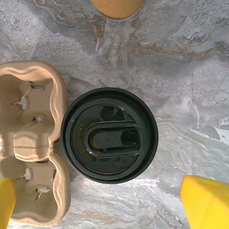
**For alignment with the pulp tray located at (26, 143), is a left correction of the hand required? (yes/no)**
Yes

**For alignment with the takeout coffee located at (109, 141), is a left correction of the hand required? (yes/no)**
No

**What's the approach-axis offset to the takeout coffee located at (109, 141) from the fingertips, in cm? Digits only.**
6.3

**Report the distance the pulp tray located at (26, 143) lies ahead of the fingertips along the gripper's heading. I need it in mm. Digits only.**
129

